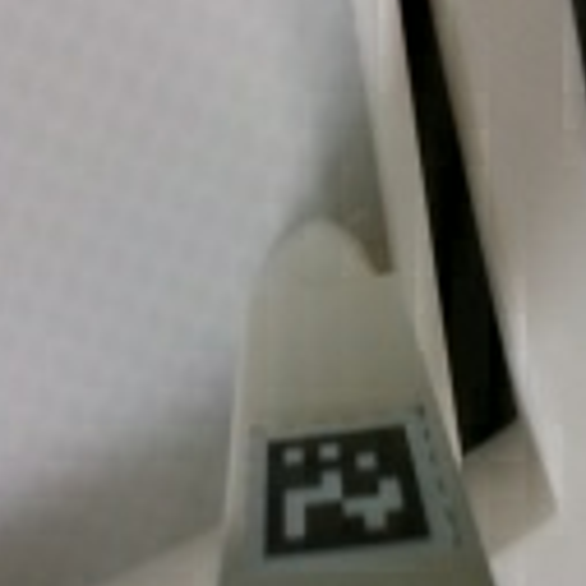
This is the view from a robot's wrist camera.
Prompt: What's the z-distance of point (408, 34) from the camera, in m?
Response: 0.162 meters

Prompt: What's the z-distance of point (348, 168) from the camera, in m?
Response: 0.168 meters

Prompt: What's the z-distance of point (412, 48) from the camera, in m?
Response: 0.163 meters

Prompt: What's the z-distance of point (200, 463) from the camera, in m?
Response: 0.181 meters

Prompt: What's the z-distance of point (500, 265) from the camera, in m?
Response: 0.146 meters

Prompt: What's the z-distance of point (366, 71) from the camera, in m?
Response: 0.164 meters

